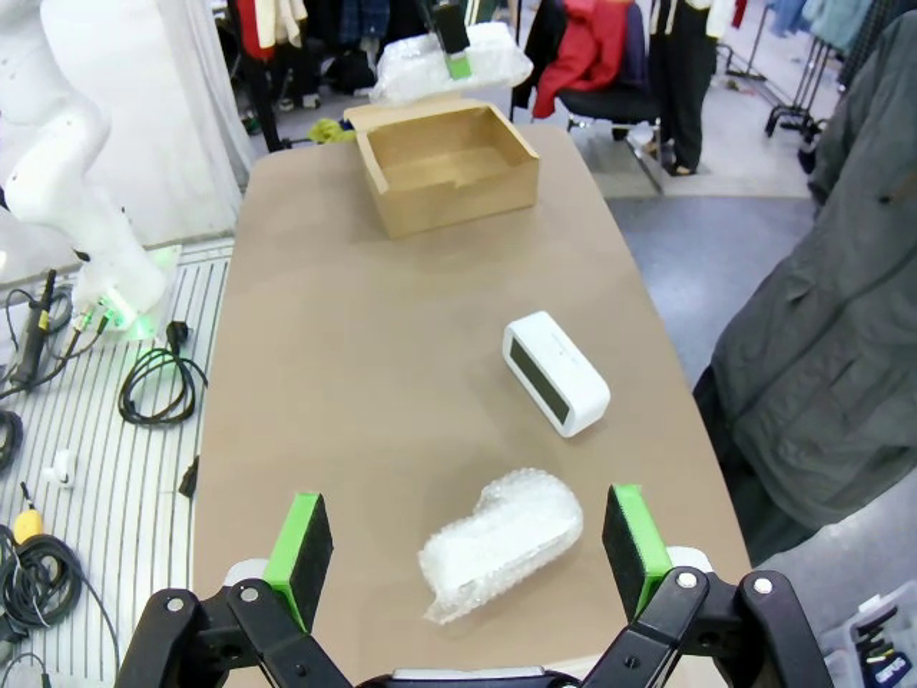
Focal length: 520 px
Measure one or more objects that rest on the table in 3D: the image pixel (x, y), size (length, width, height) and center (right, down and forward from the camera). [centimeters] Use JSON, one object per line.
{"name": "white digital clock", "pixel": [572, 394], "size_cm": [13.7, 5.7, 7.2], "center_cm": [10.5, 4.1, 57.0]}

